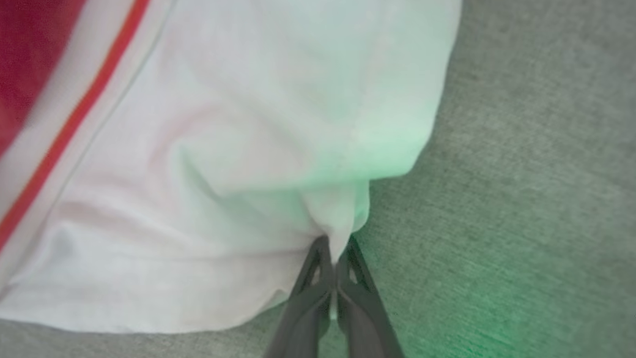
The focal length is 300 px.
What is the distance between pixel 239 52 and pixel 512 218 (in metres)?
0.086

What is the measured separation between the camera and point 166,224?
87mm

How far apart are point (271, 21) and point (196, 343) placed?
9.8cm

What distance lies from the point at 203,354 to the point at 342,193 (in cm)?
7.0

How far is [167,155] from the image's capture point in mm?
84

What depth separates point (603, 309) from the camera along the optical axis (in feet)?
0.264

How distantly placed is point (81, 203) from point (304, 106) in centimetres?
7.3

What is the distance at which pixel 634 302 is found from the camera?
0.260 ft

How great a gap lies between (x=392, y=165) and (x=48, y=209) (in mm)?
105

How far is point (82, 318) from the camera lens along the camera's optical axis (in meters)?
0.095

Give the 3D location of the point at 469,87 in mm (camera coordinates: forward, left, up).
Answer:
(79, -40, 24)

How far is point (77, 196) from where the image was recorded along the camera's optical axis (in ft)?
0.301

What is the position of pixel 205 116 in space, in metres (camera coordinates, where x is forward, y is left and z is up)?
(0.084, 0.031, 0.017)

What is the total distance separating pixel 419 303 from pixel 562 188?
50mm

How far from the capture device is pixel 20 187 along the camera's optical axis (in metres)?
0.095

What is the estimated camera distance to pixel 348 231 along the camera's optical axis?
0.080 m

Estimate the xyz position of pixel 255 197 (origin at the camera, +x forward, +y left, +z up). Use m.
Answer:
(0.083, 0.017, -0.005)

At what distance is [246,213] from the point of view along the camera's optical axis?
85mm
